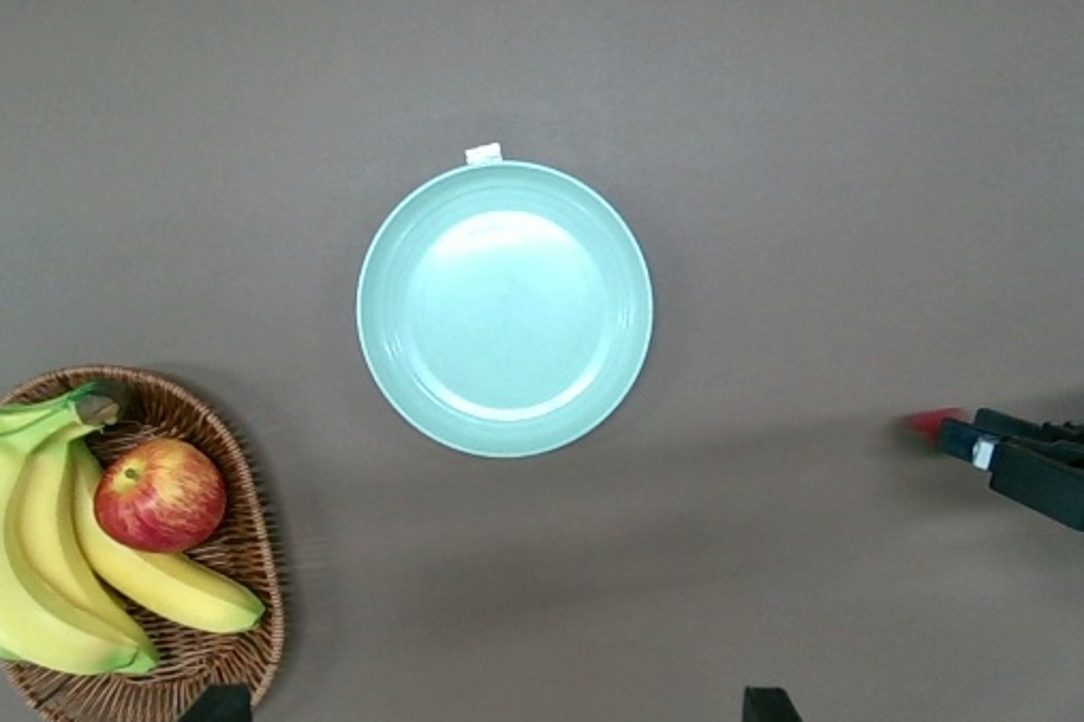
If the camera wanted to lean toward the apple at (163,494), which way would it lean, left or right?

Left.

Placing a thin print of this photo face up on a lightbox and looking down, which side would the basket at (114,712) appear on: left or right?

Left.

